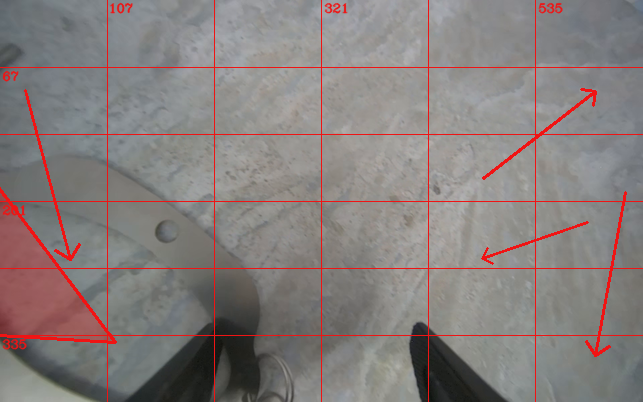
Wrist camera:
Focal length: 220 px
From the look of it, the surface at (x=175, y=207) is 10 centimetres from the camera.
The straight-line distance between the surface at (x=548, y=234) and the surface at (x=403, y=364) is 13 centimetres.
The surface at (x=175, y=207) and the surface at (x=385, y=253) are 11 centimetres apart.
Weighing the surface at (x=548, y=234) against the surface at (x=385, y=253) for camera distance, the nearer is the surface at (x=385, y=253).
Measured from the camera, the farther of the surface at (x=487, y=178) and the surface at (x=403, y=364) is the surface at (x=487, y=178).
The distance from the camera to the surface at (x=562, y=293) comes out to 15 centimetres.
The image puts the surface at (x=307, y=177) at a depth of 12 centimetres.
